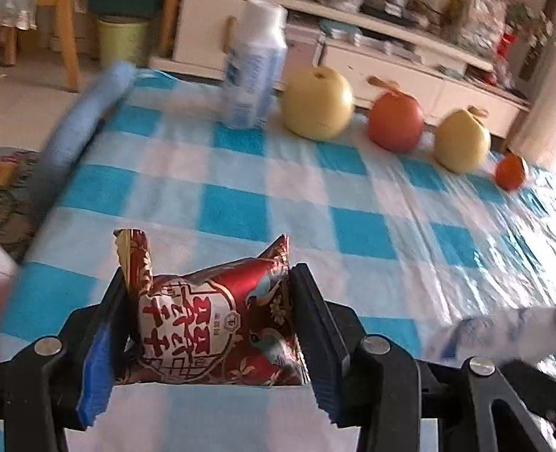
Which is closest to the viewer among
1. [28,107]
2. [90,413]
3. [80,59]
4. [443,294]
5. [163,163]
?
[90,413]

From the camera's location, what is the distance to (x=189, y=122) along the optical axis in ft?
1.208

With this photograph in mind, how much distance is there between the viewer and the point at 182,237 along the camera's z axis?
0.844 feet

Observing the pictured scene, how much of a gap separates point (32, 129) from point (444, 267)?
118.9cm

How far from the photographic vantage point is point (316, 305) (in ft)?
0.331

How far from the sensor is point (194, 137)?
0.352 metres

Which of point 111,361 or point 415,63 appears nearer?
point 111,361

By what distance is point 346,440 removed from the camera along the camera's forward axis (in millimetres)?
183

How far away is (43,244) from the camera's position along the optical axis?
0.703 ft

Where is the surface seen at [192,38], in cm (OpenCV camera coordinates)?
(-29.5, -68.3, 120.0)

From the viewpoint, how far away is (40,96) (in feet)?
3.606

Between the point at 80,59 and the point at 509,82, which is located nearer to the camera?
the point at 80,59

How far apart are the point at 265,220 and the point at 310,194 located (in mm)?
61

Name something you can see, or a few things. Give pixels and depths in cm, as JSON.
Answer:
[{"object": "red wrapper", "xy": [218, 324], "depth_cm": 9.9}]

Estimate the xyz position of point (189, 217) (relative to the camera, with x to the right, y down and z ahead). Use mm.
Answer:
(-66, -6, 273)

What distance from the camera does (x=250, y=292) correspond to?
10.7 centimetres

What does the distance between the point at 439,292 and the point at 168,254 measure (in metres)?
0.216

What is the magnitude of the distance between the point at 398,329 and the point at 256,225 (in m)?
0.133
